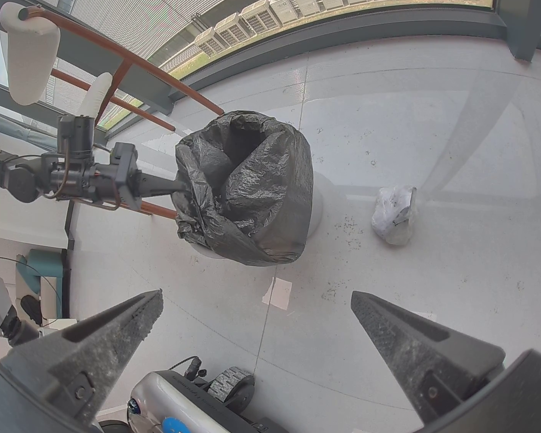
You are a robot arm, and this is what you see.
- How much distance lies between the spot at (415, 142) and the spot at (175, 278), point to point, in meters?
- 0.846m
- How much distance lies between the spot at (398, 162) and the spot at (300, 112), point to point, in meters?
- 0.295m
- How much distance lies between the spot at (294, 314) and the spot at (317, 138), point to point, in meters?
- 0.438m
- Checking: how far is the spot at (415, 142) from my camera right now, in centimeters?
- 36.2cm
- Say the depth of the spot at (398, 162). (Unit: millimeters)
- 380mm
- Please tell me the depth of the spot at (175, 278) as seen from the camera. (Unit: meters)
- 0.690m
